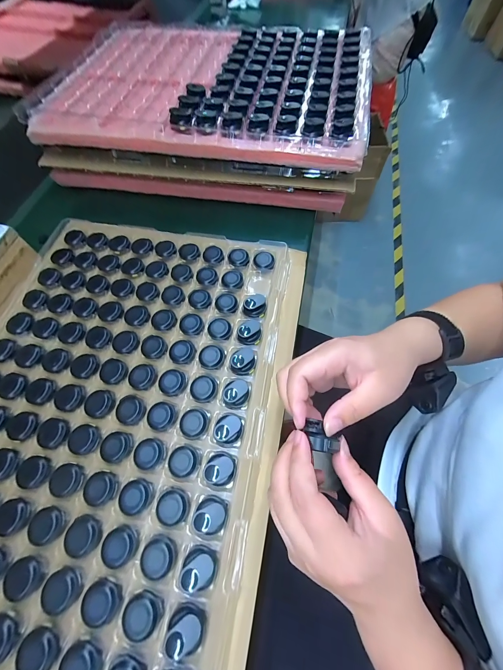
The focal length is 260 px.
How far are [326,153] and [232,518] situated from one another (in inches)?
16.74

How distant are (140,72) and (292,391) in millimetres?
597

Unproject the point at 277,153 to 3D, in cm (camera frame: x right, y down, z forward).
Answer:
(3.4, -24.0, 34.2)

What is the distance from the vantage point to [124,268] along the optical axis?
0.365 m

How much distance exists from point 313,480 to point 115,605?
198 mm

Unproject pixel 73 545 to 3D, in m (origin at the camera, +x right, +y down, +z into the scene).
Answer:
(-0.158, 0.186, 0.234)

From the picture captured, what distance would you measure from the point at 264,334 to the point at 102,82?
504 mm

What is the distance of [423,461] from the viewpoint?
1.027ft

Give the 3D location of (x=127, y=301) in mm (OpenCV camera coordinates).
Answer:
(-164, -45, 341)

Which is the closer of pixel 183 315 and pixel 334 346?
pixel 334 346

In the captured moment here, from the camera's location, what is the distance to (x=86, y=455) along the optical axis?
265mm

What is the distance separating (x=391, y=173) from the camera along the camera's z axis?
1555mm

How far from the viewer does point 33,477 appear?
0.256 m

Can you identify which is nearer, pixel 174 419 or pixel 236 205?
pixel 174 419

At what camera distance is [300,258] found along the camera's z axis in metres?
0.376

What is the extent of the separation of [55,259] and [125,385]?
23.1 cm

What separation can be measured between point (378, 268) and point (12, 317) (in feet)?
4.456

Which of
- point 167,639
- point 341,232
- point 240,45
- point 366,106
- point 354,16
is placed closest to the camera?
point 167,639

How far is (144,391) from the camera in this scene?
289 millimetres

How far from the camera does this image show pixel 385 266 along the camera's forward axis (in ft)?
4.188

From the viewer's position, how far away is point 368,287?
1223 mm

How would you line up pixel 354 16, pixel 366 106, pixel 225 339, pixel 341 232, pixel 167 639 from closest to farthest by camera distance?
1. pixel 167 639
2. pixel 225 339
3. pixel 366 106
4. pixel 354 16
5. pixel 341 232
